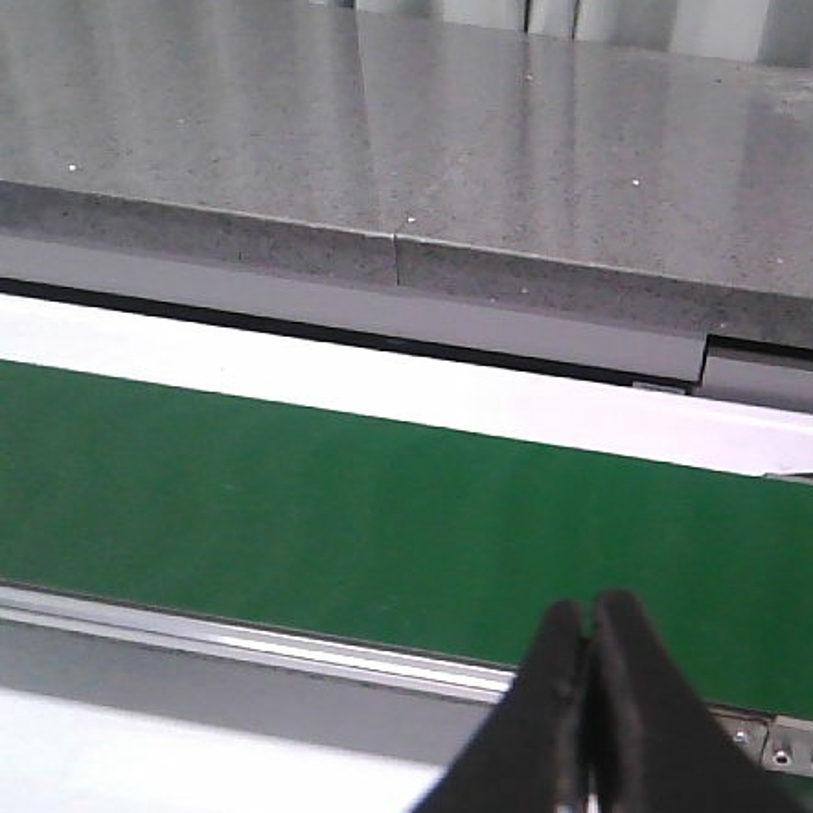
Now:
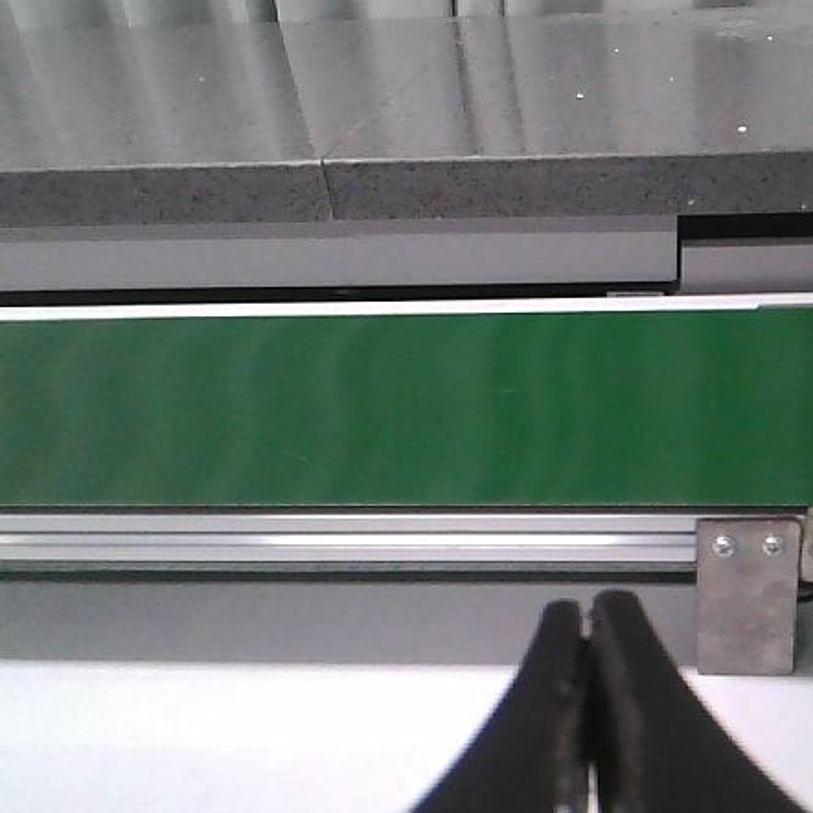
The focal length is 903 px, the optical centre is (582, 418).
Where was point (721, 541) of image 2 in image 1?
hidden
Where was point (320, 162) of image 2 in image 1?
[393, 236]
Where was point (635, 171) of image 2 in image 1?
[676, 292]
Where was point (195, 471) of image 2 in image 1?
[273, 587]
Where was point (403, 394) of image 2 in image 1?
[450, 524]
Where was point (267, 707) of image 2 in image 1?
[306, 788]
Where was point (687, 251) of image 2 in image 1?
[712, 360]
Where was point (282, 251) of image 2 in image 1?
[344, 302]
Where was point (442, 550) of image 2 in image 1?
[470, 693]
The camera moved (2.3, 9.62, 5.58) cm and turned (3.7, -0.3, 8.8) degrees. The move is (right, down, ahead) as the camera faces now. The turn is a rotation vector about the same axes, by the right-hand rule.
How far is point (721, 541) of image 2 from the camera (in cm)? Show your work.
Same point in image 1: hidden, so can't triangulate
Depth ≈ 29.3 cm
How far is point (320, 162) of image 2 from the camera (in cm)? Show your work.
Same point in image 1: (393, 236)
Lens distortion: small
Corrected for the turn = (393, 236) rotated by (-3.7, 0.3, -8.8) degrees = (379, 326)
Disparity in y = 326 - 162 = 164 px
Pixels from centre = 326 - 418 = -92 px
Depth = (focal length * move down - pixels from centre * move ahead) / disparity = (903 * 9.62 - (-92) * 5.58) / 164 = (8686.86 - (-513.36)) / 164 = 9200.22 / 164 = 56.1 cm
